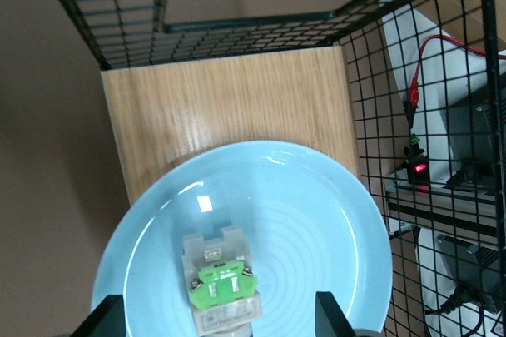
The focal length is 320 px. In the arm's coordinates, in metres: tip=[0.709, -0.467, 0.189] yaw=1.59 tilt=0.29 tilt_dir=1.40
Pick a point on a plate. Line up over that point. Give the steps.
Plate: at (310, 220)
Where the gripper would land: (219, 294)
Gap right in the picture ~ 0.069 m
Gap up in the picture ~ 0.026 m
Picture right, in the arm's axes = (cos(yaw), sin(yaw)) = (cos(1.59), sin(1.59)) = (-0.019, 1.000)
Picture up, in the arm's axes = (-sin(yaw), cos(yaw)) = (-1.000, -0.019)
Move = gap right * picture right + gap up * picture up = 0.069 * (-0.019, 1.000) + 0.026 * (-1.000, -0.019) = (-0.027, 0.069) m
Target = tip + move = (0.709, -0.467) + (-0.027, 0.069) = (0.682, -0.398) m
Distance to move = sqrt((-0.027)**2 + 0.069**2) = 0.074 m
Lined up to begin with (within 0.02 m)? 0.074 >= 0.02, so no
